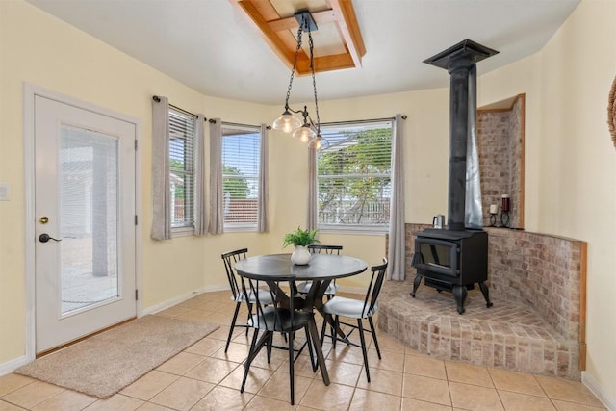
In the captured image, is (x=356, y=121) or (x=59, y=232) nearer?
(x=59, y=232)

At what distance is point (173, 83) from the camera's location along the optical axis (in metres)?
3.95

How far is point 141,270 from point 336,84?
127 inches

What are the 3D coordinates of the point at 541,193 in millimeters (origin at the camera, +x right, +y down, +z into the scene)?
(2273, -112, 3064)

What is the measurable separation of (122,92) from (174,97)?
75 centimetres

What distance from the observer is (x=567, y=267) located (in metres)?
2.42

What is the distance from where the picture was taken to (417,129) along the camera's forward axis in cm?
425

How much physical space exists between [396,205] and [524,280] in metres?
1.62

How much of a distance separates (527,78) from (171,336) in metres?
4.44

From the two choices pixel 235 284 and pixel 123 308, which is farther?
pixel 123 308

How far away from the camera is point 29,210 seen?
8.22ft

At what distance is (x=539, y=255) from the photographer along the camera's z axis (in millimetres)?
2908

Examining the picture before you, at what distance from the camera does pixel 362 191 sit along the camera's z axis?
4.61m

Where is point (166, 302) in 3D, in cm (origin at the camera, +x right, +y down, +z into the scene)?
(-175, 121, 390)

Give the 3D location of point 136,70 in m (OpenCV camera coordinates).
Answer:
(-1.88, -1.47, 3.44)

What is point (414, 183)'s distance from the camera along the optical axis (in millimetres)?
4273

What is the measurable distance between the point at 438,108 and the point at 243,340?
144 inches

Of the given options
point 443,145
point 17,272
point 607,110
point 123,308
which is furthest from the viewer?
point 443,145

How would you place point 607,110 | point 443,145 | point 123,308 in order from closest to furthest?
point 607,110 → point 123,308 → point 443,145

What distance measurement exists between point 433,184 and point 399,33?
205cm

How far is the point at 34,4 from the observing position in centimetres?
248

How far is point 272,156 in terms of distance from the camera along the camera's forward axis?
195 inches

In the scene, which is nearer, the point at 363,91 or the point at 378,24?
the point at 378,24
